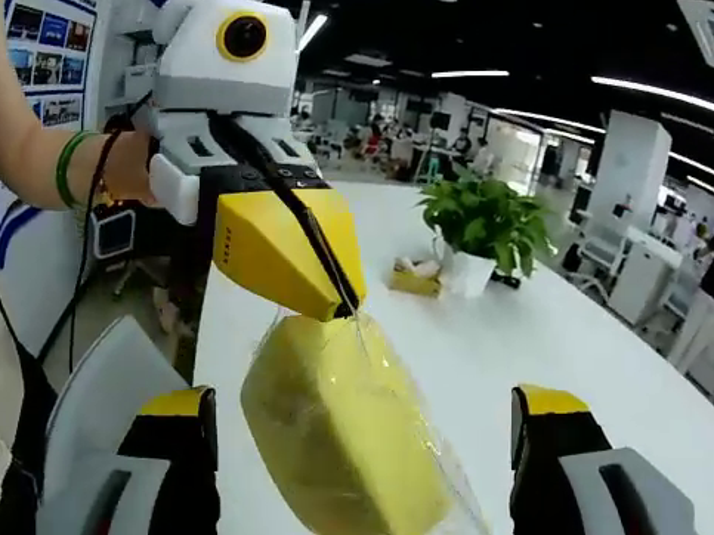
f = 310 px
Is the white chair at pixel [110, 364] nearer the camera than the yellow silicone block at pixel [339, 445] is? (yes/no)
no
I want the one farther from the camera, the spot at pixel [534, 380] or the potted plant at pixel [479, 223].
potted plant at pixel [479, 223]
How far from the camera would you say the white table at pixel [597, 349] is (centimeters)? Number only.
63.5
